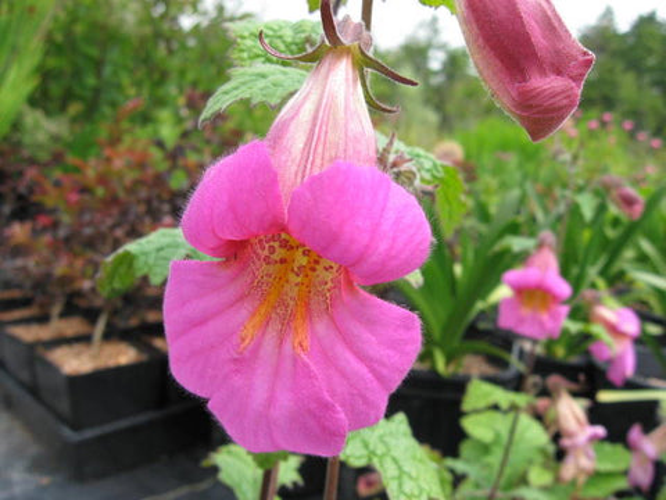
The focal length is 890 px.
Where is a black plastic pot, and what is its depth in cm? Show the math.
Location: (446, 399)
Endpoints: (410, 424), (518, 350)
Apparent size = sqrt((518 - 410)^2 + (424 - 350)^2) = 131 px
Physical size ≈ 13.0 cm
Depth = focal length * physical size / apparent size = 890 * 13.0 / 131 = 88.3 cm
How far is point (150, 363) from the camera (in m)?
0.877
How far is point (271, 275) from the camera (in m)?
0.267
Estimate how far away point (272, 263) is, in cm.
26.7
